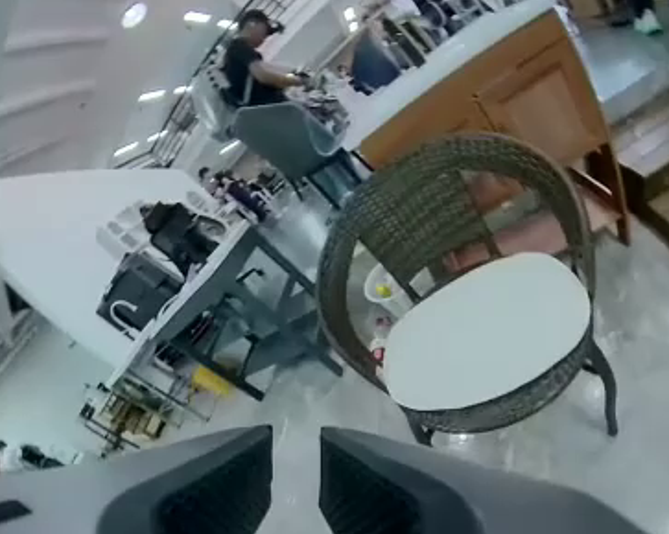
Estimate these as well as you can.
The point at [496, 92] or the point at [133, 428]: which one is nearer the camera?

The point at [496, 92].

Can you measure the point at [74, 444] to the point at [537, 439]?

5.44 m.

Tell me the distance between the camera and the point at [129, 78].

5.03 m.

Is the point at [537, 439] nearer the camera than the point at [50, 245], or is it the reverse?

The point at [537, 439].

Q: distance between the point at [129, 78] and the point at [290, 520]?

8.42 m.

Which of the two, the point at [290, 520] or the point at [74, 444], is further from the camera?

The point at [74, 444].

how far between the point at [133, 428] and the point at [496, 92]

4.10 m.

